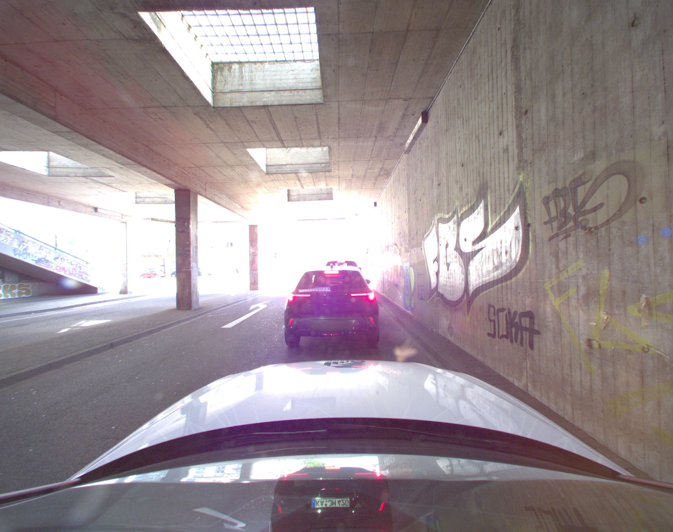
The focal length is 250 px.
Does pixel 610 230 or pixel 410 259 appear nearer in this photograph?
pixel 610 230

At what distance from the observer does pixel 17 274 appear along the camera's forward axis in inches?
519

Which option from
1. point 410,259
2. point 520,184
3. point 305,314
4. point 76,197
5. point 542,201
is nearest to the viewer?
point 542,201

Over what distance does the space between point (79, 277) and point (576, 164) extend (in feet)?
69.2

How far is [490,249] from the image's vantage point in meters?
3.41

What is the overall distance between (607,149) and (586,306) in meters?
1.22

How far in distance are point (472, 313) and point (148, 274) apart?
54.4 meters

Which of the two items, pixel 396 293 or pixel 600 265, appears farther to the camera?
pixel 396 293

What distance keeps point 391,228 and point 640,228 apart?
8119 mm

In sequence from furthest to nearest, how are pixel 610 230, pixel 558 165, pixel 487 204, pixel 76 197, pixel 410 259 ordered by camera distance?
pixel 76 197 > pixel 410 259 > pixel 487 204 > pixel 558 165 > pixel 610 230

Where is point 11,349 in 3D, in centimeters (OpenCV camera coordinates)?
(-594, 151, 454)

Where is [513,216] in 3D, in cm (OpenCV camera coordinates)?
(201, -55, 295)

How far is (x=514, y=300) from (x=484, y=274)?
68 centimetres

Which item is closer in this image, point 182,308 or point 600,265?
point 600,265

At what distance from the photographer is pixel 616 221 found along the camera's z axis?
1.87 meters

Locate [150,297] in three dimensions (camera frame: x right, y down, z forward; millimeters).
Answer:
(-10855, 1860, 14329)

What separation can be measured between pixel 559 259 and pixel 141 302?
14974 mm

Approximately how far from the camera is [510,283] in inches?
119

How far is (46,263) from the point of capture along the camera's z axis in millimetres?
12880

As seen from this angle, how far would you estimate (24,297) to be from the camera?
1347 centimetres

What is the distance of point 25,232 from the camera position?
1362 centimetres

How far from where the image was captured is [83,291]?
15.6 m

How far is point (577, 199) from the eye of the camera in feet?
7.11
